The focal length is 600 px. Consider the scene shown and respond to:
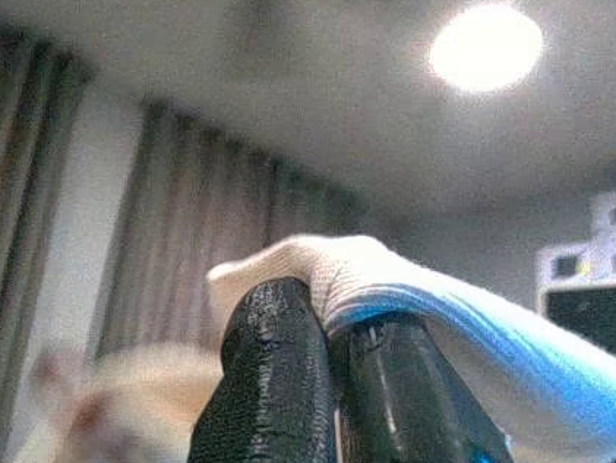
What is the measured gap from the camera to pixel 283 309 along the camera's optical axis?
78mm

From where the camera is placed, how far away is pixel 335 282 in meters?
0.087

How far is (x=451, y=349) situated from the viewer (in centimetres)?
8.6

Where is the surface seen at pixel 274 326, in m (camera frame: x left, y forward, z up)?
(0.004, 0.075, -0.012)

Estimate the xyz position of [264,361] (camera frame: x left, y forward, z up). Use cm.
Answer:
(0.5, 6.9, -1.5)

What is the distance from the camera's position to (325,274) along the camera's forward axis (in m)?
0.090

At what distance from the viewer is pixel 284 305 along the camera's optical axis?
0.080m

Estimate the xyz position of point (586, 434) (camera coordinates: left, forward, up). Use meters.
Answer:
(-0.041, 0.089, -0.030)

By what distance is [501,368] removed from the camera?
0.085 meters

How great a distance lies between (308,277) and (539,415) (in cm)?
4.0

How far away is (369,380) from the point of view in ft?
0.229

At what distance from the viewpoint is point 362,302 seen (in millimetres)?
81

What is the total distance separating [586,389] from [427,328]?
0.025m

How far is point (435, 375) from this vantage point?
68 millimetres
